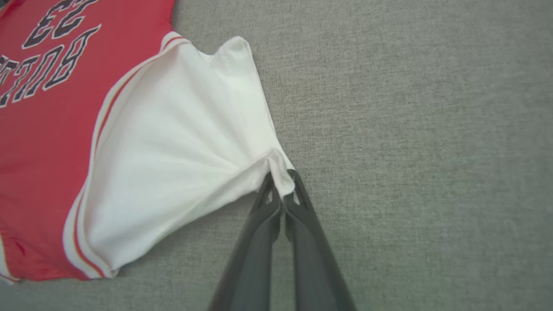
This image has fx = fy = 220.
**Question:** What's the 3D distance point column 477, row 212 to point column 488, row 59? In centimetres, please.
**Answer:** About 8.8 cm

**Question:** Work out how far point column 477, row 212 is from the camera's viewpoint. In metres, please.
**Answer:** About 0.105 m

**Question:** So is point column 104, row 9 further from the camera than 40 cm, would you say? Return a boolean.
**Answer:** False

